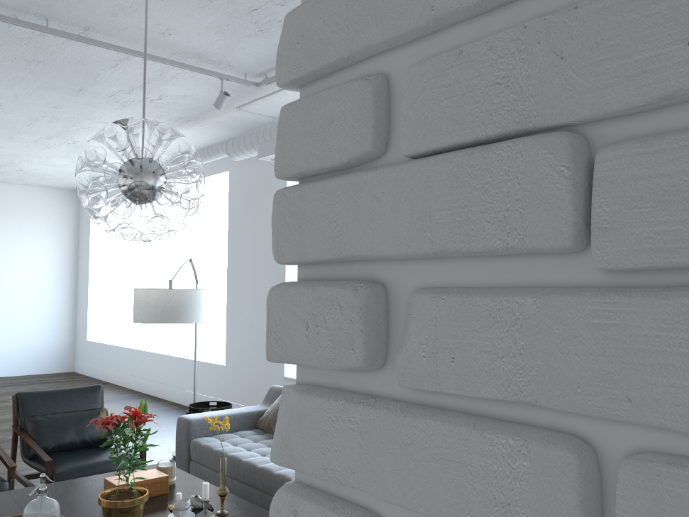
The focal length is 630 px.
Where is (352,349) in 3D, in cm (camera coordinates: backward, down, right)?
(-42, 6, 1)

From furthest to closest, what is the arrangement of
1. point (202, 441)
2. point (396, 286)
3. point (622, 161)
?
point (202, 441) > point (396, 286) > point (622, 161)

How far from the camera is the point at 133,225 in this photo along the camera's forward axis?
2703mm

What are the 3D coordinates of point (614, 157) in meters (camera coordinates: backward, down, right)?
(-0.30, -0.05, 0.13)

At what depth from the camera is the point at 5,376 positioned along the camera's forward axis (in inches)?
410

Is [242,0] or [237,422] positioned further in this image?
[237,422]

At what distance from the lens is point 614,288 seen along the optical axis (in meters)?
0.31

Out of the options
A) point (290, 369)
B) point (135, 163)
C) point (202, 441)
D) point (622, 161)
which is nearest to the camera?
point (622, 161)

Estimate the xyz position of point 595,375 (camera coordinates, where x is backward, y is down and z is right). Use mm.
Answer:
(-303, 56, 121)

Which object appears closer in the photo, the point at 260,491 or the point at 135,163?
the point at 135,163

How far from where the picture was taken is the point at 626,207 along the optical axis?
293mm

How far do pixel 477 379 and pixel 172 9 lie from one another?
4.13 metres

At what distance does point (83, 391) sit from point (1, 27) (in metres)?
2.70

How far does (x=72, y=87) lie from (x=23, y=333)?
21.5 ft

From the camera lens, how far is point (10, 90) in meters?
5.61

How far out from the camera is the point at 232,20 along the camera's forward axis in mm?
4125

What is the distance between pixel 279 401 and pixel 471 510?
4.51m

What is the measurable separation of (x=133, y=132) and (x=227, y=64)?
2.41 metres

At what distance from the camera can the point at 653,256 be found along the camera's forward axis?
284mm

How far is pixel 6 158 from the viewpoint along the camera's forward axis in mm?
8535

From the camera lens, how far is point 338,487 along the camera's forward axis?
46 centimetres

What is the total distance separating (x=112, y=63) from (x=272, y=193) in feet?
7.33

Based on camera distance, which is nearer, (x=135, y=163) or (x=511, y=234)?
(x=511, y=234)
